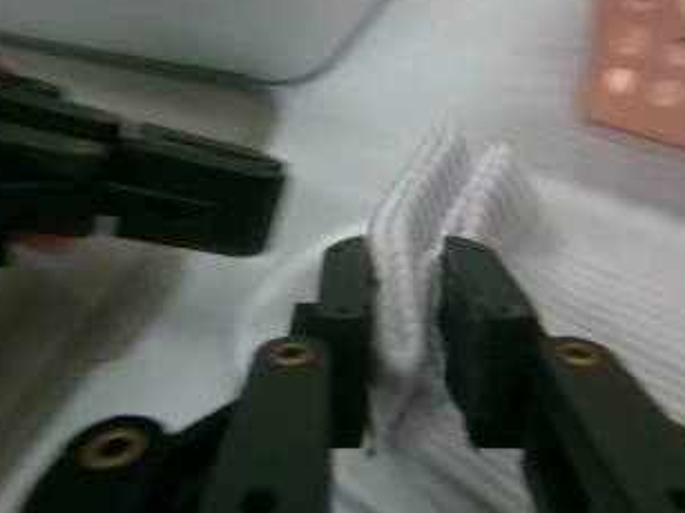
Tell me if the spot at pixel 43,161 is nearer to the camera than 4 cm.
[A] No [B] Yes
A
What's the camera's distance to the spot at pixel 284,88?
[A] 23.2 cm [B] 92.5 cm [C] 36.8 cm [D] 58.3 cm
A
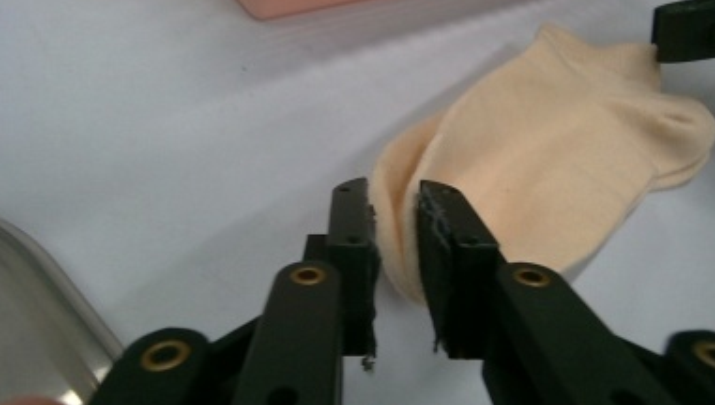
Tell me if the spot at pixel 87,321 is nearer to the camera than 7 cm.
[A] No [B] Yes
A
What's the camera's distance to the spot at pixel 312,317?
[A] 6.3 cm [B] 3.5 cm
A
